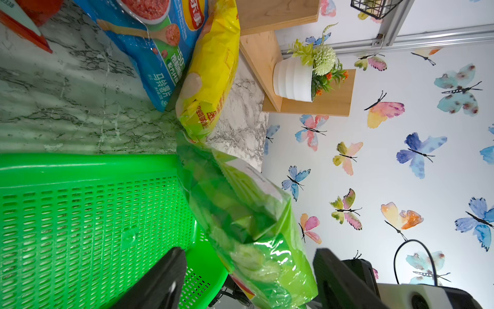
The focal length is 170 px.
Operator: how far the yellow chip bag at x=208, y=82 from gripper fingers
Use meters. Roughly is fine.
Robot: 0.22 meters.
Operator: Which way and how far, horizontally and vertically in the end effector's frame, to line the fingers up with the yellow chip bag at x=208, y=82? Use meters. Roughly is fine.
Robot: Left by 0.06 meters, then up by 0.07 meters.
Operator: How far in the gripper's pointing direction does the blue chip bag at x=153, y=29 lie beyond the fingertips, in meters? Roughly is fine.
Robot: 0.16 meters.
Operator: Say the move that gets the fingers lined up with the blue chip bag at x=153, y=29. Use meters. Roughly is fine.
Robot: Left by 0.10 meters, then up by 0.12 meters.
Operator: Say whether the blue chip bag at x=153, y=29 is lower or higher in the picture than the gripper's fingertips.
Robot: Higher.
